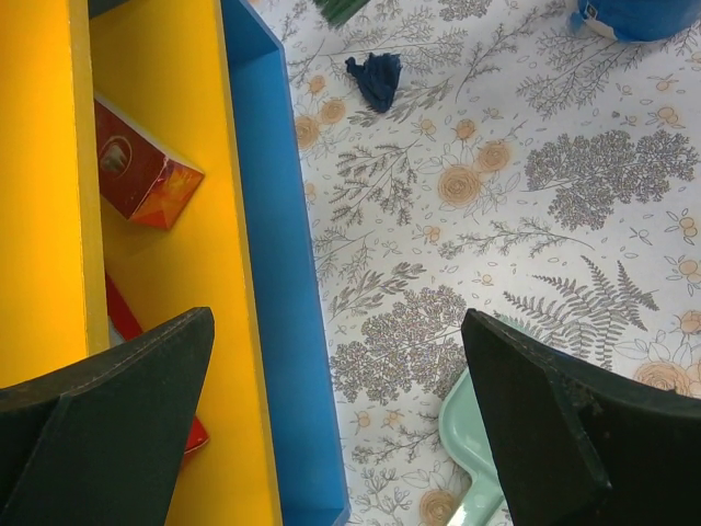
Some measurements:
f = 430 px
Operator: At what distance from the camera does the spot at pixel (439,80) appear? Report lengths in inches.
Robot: It's roughly 16.9 inches from the lens.
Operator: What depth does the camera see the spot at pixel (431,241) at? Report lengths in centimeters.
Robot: The depth is 41.7 centimeters.
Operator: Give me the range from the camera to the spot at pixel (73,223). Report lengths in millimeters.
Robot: I'd estimate 196 millimeters.
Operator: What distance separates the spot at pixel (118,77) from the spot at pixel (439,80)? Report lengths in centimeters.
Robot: They're about 30.2 centimeters apart.
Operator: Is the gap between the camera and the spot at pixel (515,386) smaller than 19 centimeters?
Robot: yes
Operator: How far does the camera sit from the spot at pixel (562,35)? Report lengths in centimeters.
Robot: Depth: 39.4 centimeters.
